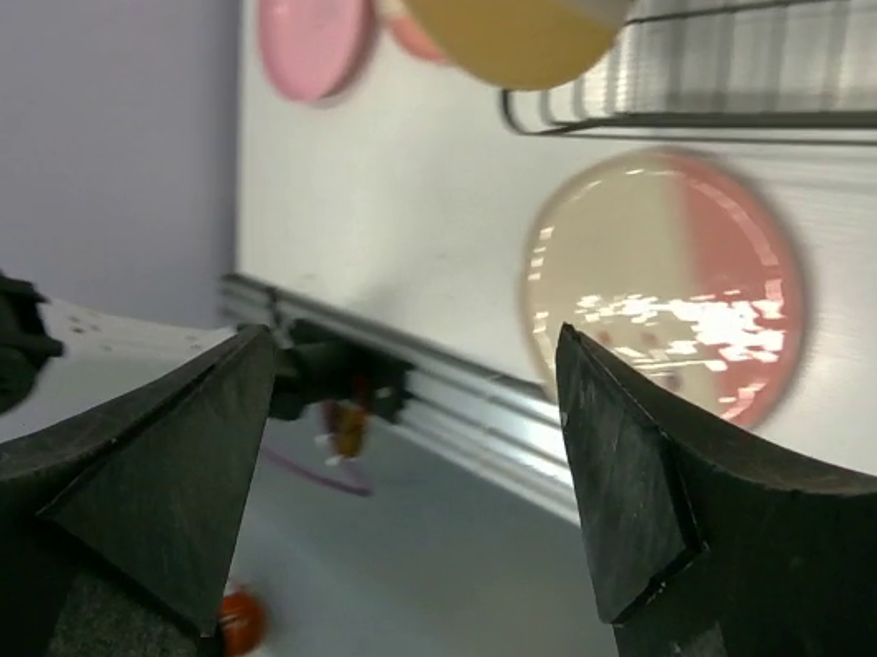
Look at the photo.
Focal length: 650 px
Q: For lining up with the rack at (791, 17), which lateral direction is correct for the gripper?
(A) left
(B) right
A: (B) right
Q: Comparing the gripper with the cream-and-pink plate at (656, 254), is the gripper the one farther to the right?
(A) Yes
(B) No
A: (B) No
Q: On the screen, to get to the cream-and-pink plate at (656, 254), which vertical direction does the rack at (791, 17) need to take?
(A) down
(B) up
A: (A) down
